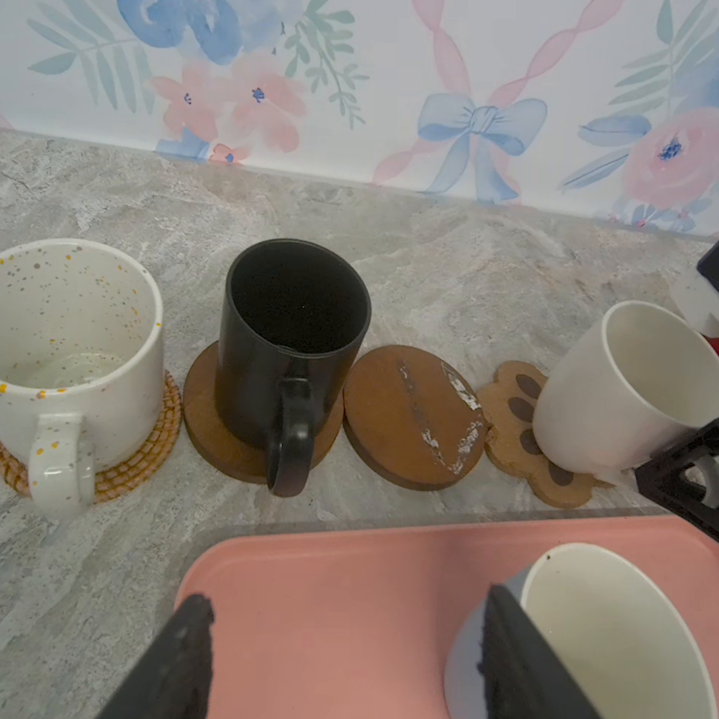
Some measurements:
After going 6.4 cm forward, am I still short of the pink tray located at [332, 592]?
Yes
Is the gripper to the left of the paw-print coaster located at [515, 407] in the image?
Yes
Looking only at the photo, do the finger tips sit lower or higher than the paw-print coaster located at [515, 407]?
Lower
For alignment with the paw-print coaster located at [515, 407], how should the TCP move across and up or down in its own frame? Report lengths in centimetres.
Right: 13.8 cm; down: 14.1 cm
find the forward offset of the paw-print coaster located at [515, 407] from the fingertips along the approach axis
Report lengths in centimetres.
About 26.2 cm
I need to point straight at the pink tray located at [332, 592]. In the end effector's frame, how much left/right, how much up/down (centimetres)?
Left: 0.4 cm; down: 16.3 cm
